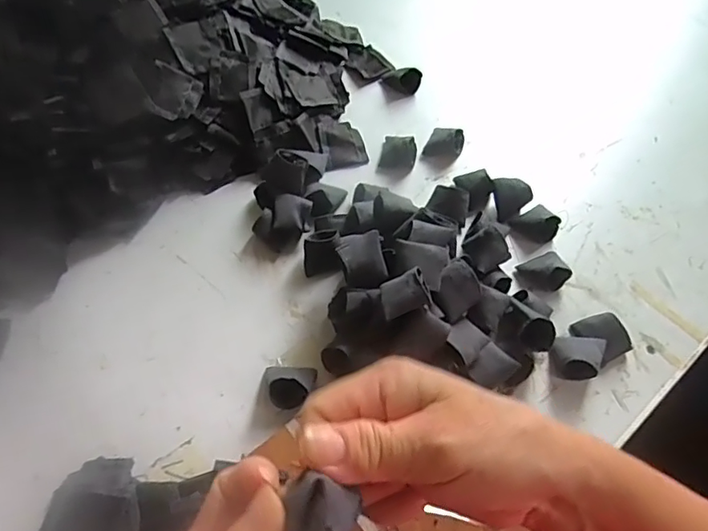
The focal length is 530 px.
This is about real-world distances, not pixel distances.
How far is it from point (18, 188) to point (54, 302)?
4.07 inches

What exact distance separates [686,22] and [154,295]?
0.80m

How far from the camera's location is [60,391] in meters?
0.43

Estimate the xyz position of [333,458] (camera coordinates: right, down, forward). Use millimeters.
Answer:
(-8, 70, 193)

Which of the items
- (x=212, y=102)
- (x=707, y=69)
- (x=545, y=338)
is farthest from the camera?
(x=707, y=69)

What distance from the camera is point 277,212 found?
1.631 feet

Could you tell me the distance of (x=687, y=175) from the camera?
1.822 feet

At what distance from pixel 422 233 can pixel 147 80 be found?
29.8cm

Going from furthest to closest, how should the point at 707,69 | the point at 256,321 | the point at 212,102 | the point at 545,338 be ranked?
the point at 707,69, the point at 212,102, the point at 256,321, the point at 545,338

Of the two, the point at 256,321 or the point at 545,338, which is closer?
the point at 545,338

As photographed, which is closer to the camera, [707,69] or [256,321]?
[256,321]

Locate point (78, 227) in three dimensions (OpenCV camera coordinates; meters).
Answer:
(-0.249, -0.035, 0.478)

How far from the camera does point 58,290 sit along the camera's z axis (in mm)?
472

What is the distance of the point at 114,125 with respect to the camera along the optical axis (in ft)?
1.56

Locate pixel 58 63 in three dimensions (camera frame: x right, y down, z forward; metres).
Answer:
(-0.280, -0.191, 0.500)

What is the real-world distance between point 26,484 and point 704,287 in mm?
606

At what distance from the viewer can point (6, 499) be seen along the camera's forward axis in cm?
38.7

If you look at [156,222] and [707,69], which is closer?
[156,222]

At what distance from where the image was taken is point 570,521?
21.6cm

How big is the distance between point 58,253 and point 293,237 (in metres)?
0.21

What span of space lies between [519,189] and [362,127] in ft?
0.63

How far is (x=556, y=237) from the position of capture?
0.53m

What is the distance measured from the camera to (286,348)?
455 millimetres
